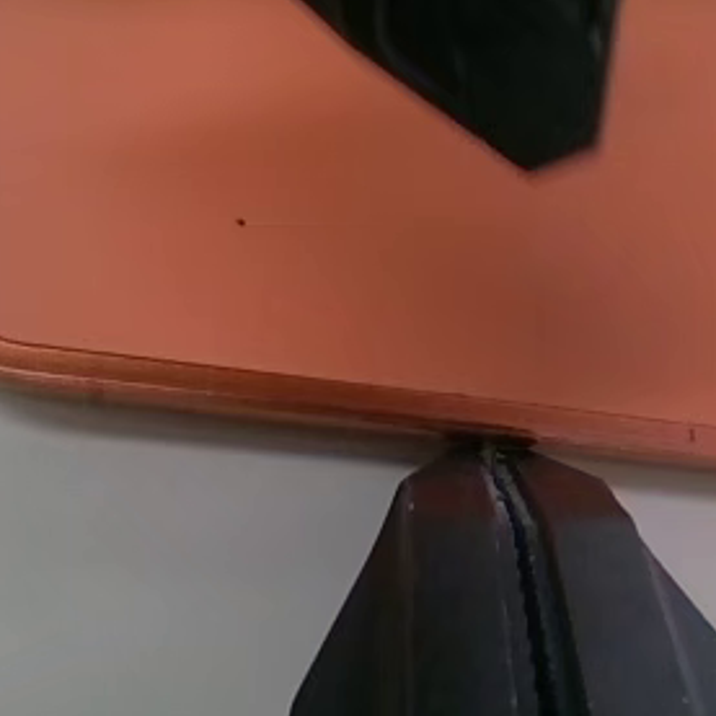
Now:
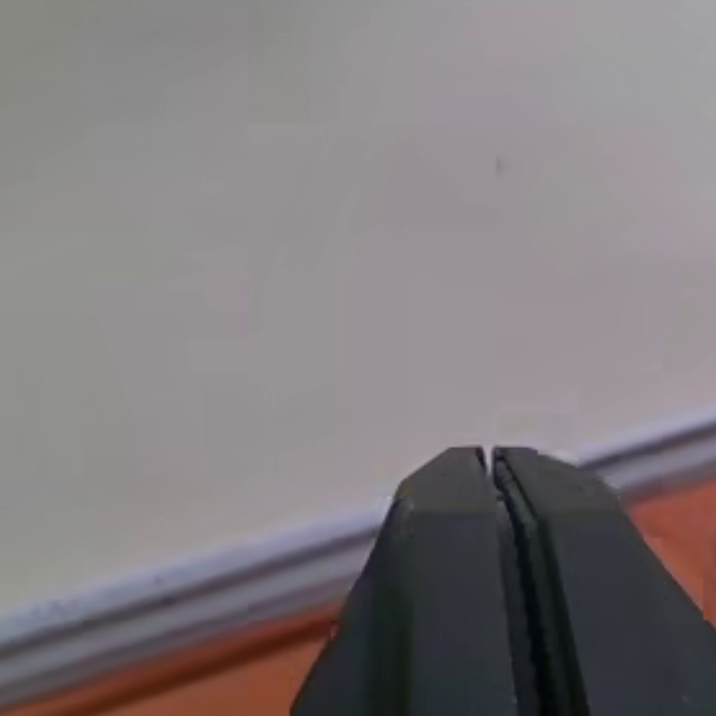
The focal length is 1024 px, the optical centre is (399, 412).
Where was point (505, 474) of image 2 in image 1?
on the gripper
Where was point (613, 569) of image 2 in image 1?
on the gripper
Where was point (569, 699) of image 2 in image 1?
on the gripper
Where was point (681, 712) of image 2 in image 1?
on the gripper
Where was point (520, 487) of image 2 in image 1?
on the gripper
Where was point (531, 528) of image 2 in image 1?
on the gripper
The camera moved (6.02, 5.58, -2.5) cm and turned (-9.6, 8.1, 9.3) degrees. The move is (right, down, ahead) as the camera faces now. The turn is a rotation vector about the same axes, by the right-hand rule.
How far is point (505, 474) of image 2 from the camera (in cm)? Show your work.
Same point in image 1: it moves with the camera, so can't triangulate
Depth ≈ 8.7 cm
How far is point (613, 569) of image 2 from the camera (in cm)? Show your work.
Same point in image 1: it moves with the camera, so can't triangulate
Depth ≈ 7.2 cm
